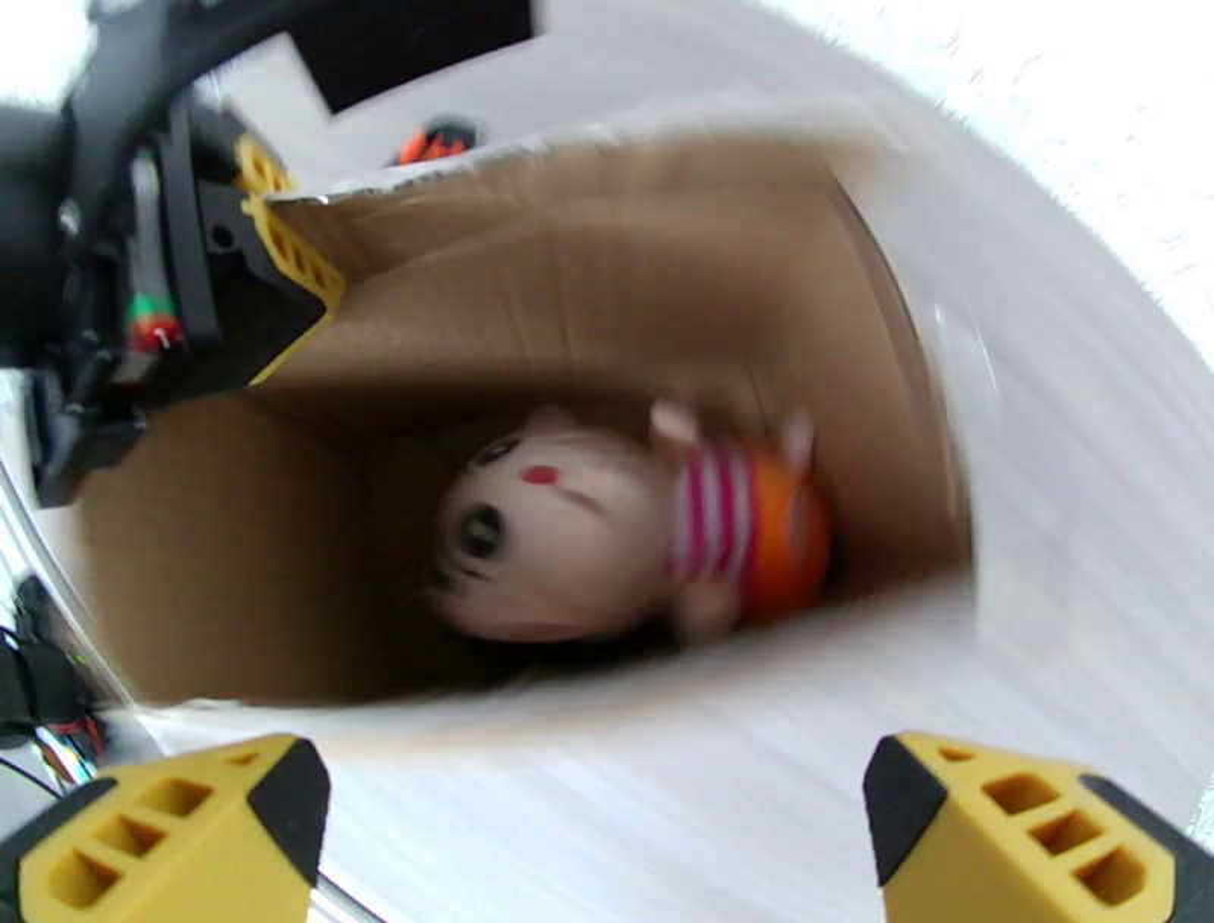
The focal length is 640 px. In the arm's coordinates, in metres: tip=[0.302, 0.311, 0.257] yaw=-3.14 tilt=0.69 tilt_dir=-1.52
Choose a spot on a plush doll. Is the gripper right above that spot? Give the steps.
Plush doll: at (562, 533)
Spot straight below the gripper: (625, 656)
Offset right in the picture ≈ -0.022 m
Offset up in the picture ≈ 0.054 m
Picture right, in the arm's axes = (cos(yaw), sin(yaw)) = (cos(-3.14), sin(-3.14)) = (-1.000, -0.002)
Picture up, in the arm's axes = (-sin(yaw), cos(yaw)) = (0.002, -1.000)
Move = offset right × picture right + offset up × picture up = -0.022 × (-1.000, -0.002) + 0.054 × (0.002, -1.000) = (0.022, -0.054) m
Target = tip + move = (0.302, 0.311) + (0.022, -0.054) = (0.324, 0.257) m
Distance to move = √(0.022² + (-0.054)²) = 0.058 m
Lined up (within 0.02 m)? 0.058 ≥ 0.02, so no
